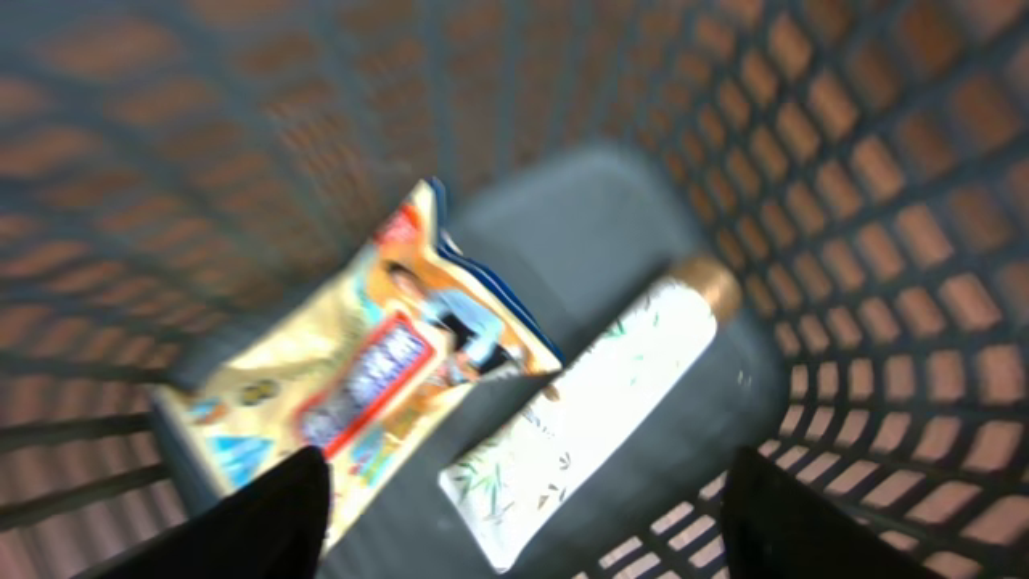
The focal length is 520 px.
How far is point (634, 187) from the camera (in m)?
0.349
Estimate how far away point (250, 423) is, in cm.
27.6
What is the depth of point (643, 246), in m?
0.344
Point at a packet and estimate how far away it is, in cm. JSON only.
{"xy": [412, 328], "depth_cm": 28.2}
